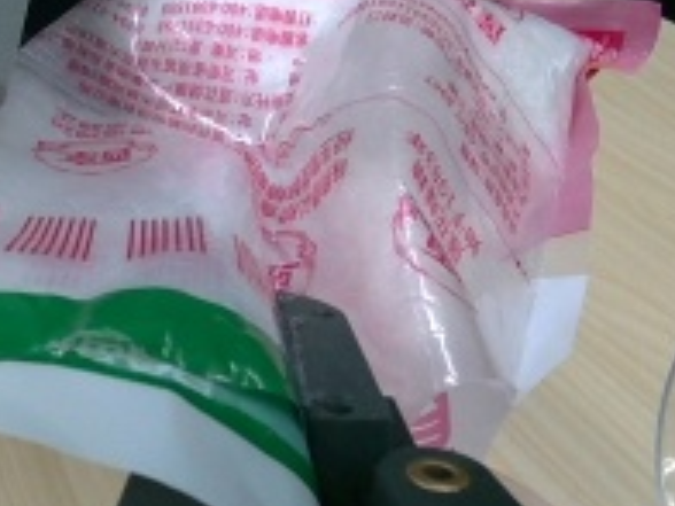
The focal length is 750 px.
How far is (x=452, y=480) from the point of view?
7.3 centimetres

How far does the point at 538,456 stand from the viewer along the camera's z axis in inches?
11.64

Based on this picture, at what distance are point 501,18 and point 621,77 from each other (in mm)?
372

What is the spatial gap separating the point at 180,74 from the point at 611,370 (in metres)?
0.247

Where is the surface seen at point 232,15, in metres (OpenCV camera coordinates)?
(-0.022, -0.048, 0.153)

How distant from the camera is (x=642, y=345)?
34.3 cm

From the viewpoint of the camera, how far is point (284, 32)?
153 mm

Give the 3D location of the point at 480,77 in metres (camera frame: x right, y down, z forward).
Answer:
(0.029, -0.036, 0.166)

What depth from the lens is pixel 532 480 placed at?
0.287 meters

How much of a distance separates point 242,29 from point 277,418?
96 mm

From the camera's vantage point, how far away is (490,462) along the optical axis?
0.290m

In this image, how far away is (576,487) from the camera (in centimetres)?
28.7

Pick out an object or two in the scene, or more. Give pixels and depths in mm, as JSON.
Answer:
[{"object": "bag", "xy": [304, 118], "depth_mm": 150}]

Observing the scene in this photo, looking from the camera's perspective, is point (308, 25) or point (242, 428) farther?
point (308, 25)

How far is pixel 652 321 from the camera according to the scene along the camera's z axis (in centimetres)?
35.5

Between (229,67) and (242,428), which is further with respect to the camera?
(229,67)
